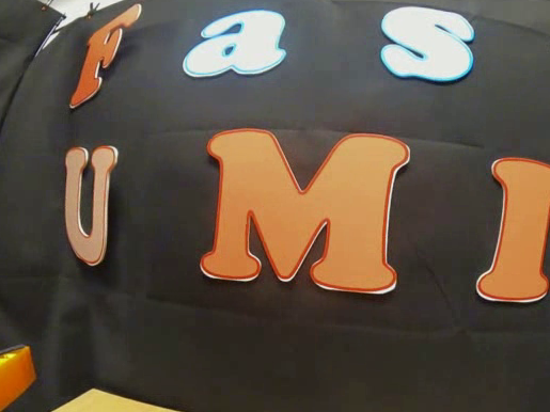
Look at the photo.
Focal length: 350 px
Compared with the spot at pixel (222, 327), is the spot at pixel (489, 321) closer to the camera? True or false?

True.

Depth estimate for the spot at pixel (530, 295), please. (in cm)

47.4

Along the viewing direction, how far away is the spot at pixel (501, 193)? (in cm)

50.5

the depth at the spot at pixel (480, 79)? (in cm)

52.8

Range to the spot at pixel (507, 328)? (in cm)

48.0

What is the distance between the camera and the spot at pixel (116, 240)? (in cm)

70.0

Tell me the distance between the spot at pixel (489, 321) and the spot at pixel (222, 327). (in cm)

50.7

